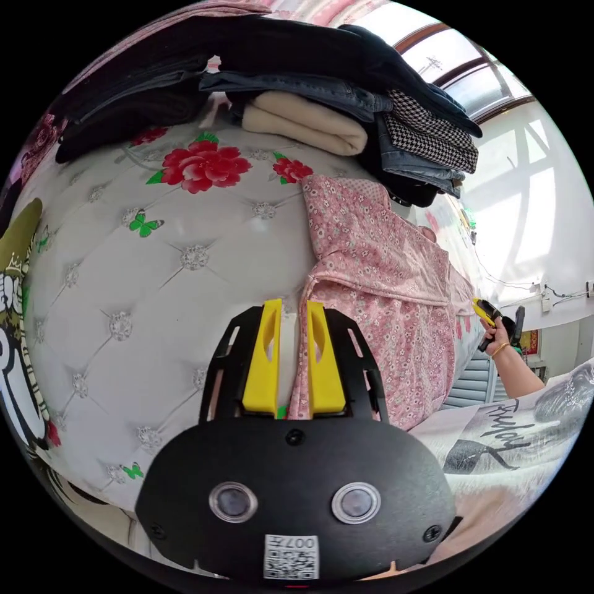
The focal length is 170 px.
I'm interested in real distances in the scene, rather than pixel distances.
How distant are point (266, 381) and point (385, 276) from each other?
1.087ft

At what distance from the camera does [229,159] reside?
25.7 centimetres

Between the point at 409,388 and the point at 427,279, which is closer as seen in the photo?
the point at 409,388

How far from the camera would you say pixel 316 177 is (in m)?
0.280

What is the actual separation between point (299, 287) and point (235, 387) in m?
0.209

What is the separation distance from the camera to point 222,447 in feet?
0.134

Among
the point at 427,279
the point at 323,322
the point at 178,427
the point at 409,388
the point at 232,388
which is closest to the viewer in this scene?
the point at 232,388

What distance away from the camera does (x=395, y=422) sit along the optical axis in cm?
28.3

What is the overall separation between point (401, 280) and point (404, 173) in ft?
1.073

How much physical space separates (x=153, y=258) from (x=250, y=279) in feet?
0.471

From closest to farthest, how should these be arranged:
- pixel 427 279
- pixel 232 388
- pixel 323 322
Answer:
pixel 232 388 < pixel 323 322 < pixel 427 279

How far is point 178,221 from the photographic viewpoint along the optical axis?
0.207 metres

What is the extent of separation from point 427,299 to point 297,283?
353 millimetres

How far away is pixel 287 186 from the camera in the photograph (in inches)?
11.59

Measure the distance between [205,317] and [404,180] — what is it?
25.06 inches

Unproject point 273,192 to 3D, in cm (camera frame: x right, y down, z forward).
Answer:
(-4.6, -19.8, 27.9)

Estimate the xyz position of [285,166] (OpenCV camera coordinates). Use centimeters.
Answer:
(-2.7, -28.9, 30.5)

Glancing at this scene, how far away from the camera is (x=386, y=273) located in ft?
1.081

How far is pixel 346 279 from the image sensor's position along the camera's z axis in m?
0.254

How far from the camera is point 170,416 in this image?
0.161 meters

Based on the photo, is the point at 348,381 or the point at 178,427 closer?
the point at 348,381

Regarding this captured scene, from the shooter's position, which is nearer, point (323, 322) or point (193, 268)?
point (323, 322)

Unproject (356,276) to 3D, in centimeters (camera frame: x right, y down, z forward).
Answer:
(9.2, -4.1, 27.0)
